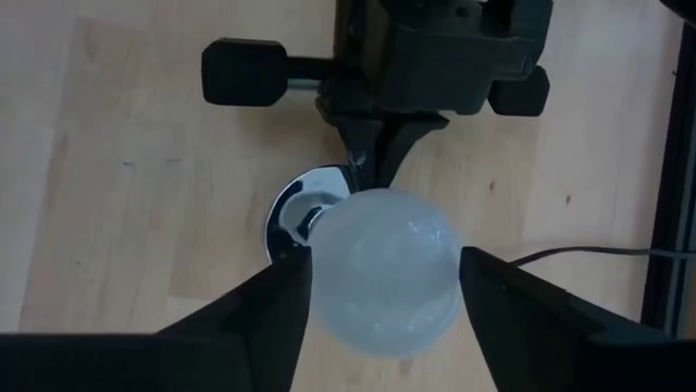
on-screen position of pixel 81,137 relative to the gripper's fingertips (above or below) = Above
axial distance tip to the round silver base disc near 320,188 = 5 inches
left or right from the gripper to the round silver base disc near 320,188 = Left
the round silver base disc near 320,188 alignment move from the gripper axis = Left 1 inch and down 1 inch
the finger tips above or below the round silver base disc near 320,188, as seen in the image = Below
